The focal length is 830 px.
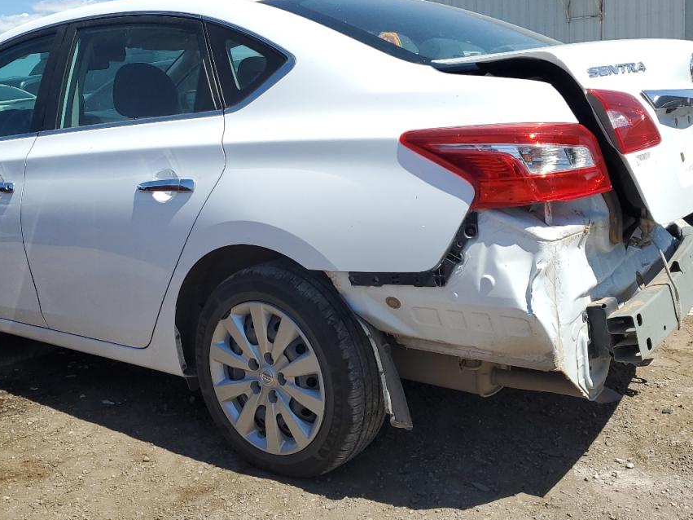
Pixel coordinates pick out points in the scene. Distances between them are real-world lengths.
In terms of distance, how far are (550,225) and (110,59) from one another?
6.39 ft

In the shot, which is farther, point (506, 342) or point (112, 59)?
point (112, 59)

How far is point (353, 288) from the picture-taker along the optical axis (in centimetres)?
257

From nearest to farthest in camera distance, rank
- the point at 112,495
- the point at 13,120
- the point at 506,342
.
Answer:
the point at 506,342 < the point at 112,495 < the point at 13,120

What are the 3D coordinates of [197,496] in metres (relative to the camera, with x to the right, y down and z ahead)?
(-0.51, 0.81, 2.84)

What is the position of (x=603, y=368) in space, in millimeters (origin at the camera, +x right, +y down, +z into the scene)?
(777, 328, 2564)

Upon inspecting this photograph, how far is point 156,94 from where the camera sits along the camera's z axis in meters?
3.10

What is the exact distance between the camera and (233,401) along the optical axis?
2.96 metres

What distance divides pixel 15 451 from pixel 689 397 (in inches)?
107

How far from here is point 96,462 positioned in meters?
3.12

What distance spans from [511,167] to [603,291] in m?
0.56

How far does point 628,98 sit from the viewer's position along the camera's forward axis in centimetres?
263

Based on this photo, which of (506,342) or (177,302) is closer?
(506,342)

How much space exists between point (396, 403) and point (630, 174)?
1.02 m

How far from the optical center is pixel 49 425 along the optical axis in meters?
3.48

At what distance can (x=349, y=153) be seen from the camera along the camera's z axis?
251cm

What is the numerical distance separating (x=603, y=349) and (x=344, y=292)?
792mm

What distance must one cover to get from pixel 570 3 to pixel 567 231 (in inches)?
665

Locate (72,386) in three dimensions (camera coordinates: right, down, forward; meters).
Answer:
(-1.31, 0.60, 3.90)

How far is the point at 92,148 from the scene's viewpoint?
3188mm

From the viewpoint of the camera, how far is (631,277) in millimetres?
2773

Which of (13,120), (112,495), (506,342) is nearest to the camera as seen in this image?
(506,342)

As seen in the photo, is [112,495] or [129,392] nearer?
[112,495]
